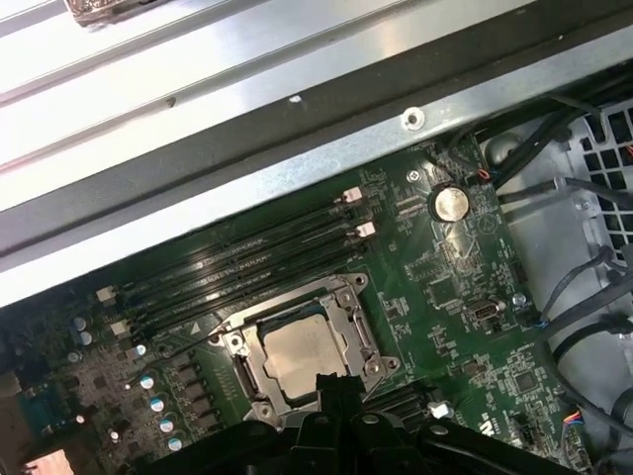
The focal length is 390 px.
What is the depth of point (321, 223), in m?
0.23
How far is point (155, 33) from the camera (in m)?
0.25
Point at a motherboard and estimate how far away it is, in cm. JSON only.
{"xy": [381, 274], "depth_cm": 24.0}
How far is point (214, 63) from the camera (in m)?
0.25
